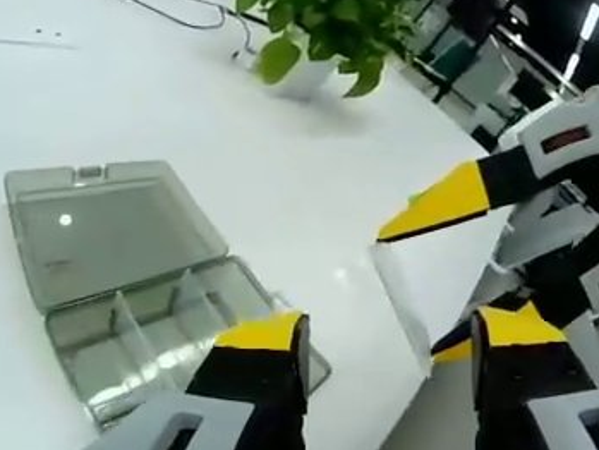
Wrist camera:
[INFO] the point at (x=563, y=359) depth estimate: 0.067 m.
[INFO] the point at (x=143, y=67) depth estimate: 0.451 m.
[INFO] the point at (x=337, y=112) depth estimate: 0.763 m.
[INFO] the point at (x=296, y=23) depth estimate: 0.554 m.
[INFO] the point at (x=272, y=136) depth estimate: 0.529 m.
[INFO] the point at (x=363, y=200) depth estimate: 0.546 m.
